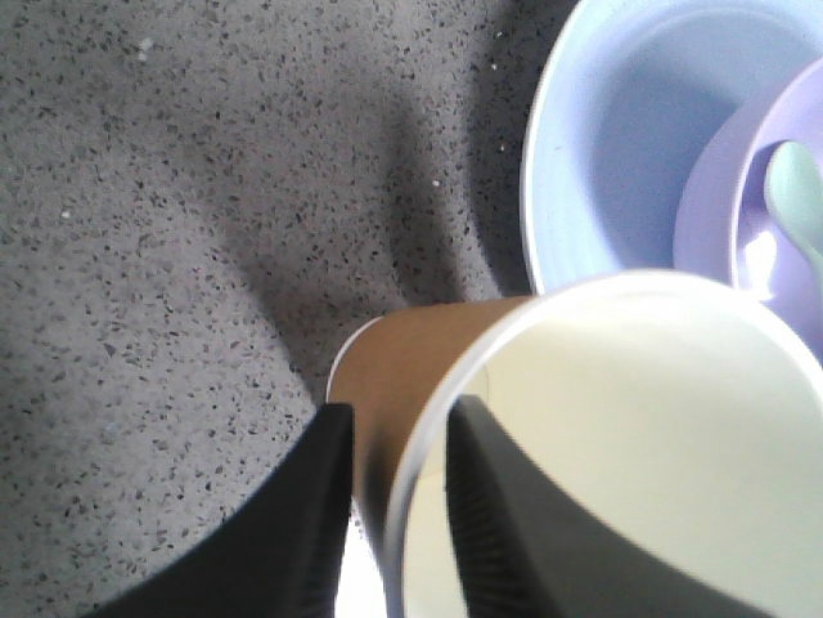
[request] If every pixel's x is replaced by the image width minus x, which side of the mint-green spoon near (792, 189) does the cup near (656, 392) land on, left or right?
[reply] Right
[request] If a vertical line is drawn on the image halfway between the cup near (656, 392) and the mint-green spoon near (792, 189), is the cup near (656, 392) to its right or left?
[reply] Left
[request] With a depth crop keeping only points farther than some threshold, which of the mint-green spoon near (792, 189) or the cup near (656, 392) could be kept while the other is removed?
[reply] The mint-green spoon
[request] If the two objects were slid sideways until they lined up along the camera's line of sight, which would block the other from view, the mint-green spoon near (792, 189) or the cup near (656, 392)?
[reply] The cup
